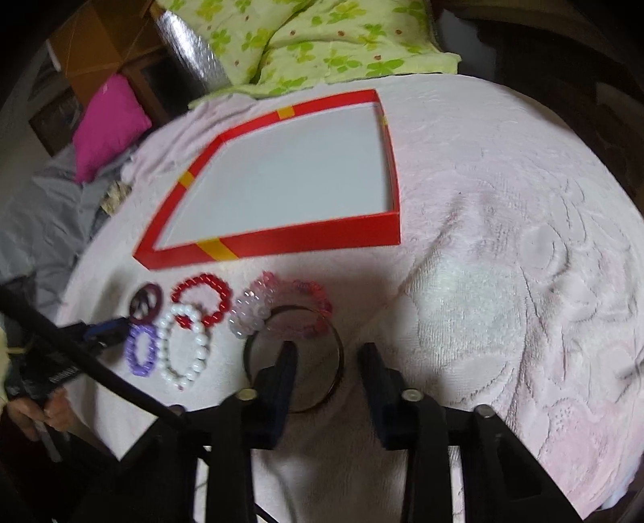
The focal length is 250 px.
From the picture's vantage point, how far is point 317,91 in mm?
422

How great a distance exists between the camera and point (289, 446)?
4.46 inches

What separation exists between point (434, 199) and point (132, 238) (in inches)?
16.74

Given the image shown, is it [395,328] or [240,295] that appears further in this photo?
[240,295]

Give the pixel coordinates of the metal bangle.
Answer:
(295,358)

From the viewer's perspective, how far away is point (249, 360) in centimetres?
14.5

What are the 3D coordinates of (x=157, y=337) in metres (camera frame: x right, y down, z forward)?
(-0.150, 0.048, 0.179)

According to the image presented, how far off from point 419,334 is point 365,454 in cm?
6.9

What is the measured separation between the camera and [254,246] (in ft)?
0.566

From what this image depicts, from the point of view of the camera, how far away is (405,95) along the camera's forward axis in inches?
11.89

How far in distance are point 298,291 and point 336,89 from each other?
0.471 meters

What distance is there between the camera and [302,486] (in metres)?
0.100

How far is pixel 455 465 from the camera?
8.6cm

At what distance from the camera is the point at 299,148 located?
9.97 inches

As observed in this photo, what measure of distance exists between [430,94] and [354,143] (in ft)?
0.738

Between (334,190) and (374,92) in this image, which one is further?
(374,92)

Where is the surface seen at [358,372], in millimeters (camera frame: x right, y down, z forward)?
(17, 47, 124)
